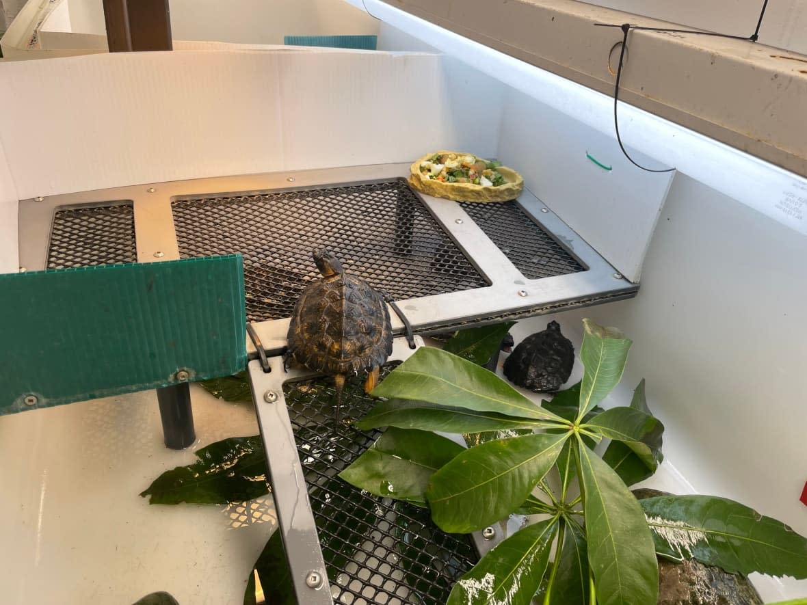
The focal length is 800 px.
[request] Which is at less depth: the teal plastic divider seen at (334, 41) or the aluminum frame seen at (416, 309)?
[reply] The aluminum frame.
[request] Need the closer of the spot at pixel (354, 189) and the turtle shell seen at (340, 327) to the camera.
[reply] The turtle shell seen at (340, 327).
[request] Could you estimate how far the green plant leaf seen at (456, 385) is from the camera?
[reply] 0.888 meters.
